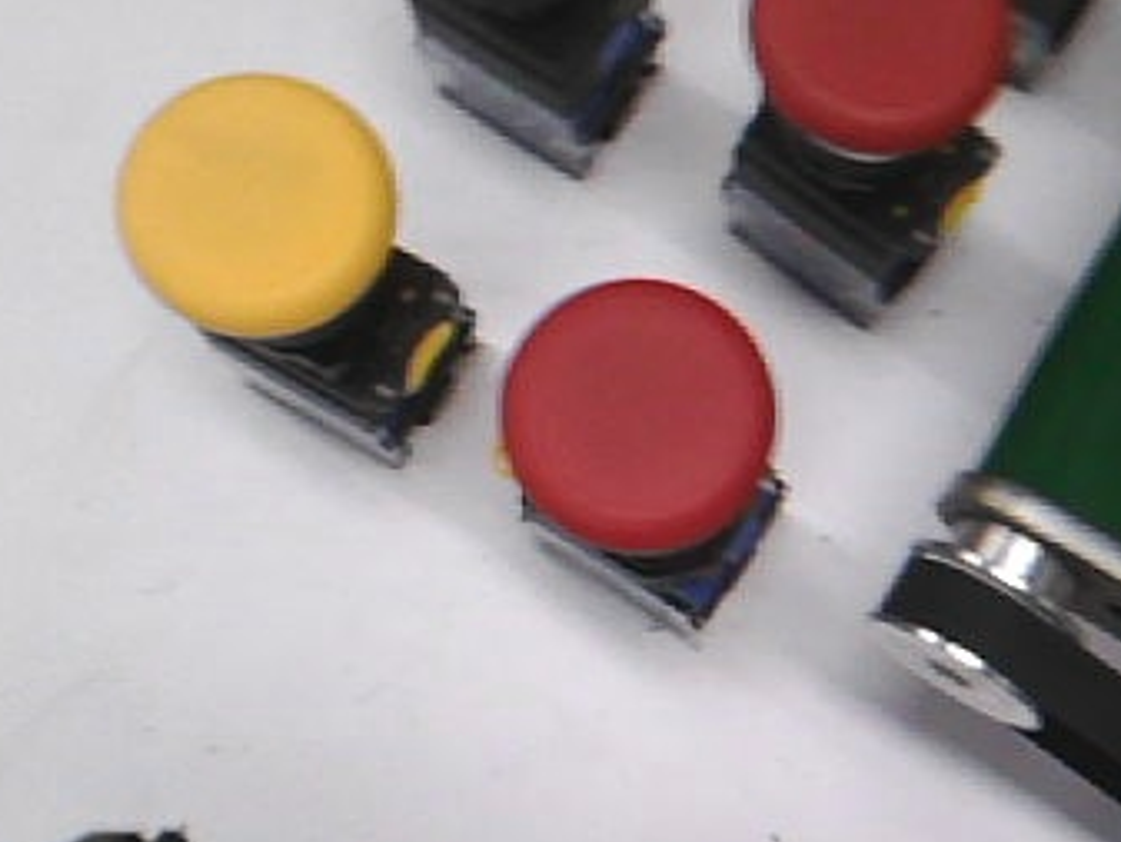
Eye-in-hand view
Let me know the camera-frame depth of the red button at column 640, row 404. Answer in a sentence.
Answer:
From where the picture was taken, the red button at column 640, row 404 is about 22.0 centimetres away.
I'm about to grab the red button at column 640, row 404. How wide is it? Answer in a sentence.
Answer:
Edge to edge, the red button at column 640, row 404 spans 3.6 centimetres.
